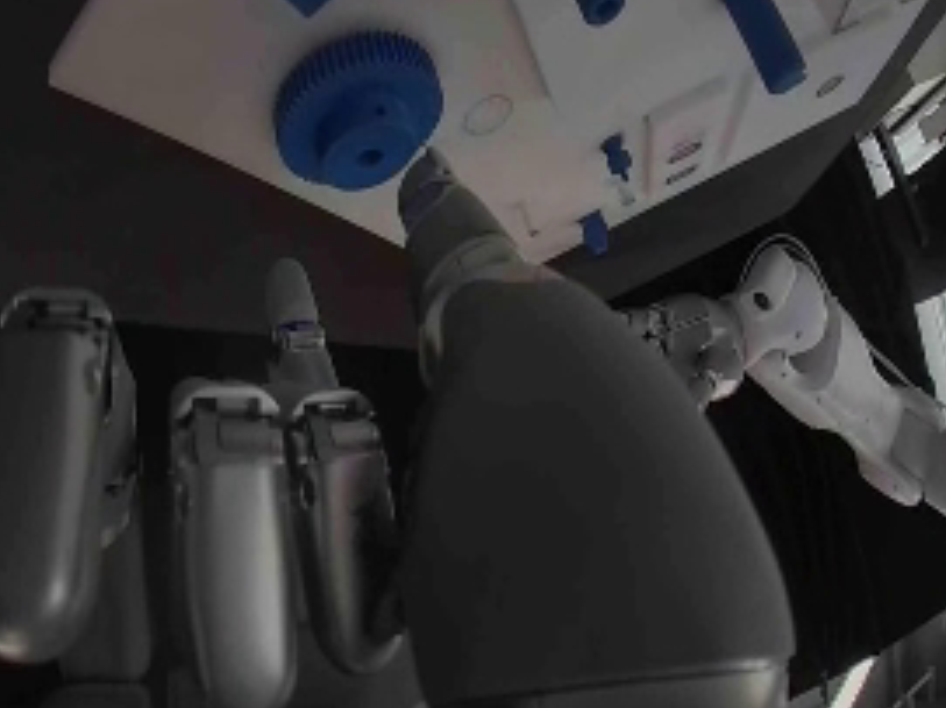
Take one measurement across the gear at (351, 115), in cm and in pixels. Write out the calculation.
Actual span ≈ 5.8 cm
Endpoints: (293, 174), (421, 46)
Span in pixels = sqrt((421 - 293)^2 + (174 - 46)^2) = 181 px
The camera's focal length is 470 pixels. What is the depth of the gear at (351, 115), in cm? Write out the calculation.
Depth = focal length * actual span / span in pixels = 470 * 5.8 / 181 = 15.1 cm
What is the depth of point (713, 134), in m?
0.26
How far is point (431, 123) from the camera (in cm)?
16.9
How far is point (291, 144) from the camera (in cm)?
15.3
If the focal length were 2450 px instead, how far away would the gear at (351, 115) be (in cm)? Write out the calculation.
Depth = focal length * actual span / span in pixels = 2450 * 5.8 / 181 = 78.5 cm
